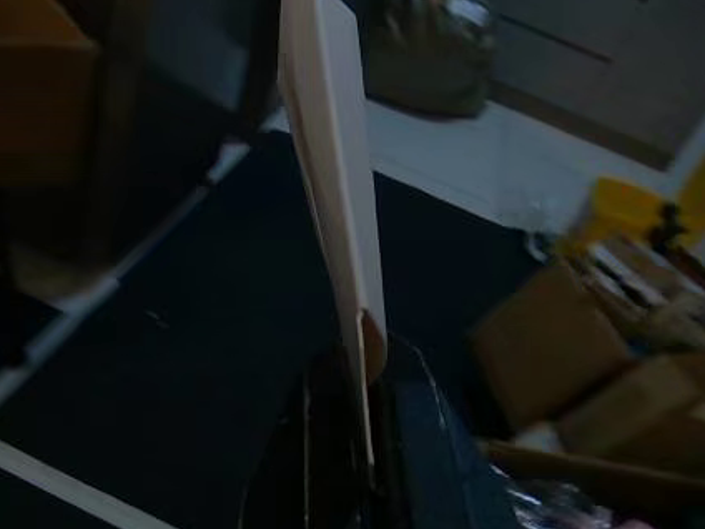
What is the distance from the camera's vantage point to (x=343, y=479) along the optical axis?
7.1 centimetres

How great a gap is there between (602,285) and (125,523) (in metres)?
0.834

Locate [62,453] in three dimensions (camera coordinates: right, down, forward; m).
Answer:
(-0.408, 0.266, 0.928)

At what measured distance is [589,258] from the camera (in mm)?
1224

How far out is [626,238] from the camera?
1.229m

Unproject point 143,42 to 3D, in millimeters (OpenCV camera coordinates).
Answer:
(-310, -330, 984)

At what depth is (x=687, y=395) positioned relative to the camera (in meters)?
0.990

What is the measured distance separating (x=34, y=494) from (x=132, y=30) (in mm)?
663

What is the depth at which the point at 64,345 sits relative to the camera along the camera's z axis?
1080 mm

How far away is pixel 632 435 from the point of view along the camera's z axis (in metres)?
1.000

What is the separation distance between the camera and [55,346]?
107.2 centimetres

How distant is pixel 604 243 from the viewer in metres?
1.235

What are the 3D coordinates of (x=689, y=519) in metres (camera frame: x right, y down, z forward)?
(0.391, 0.297, 0.820)

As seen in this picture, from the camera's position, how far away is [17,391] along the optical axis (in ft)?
3.218
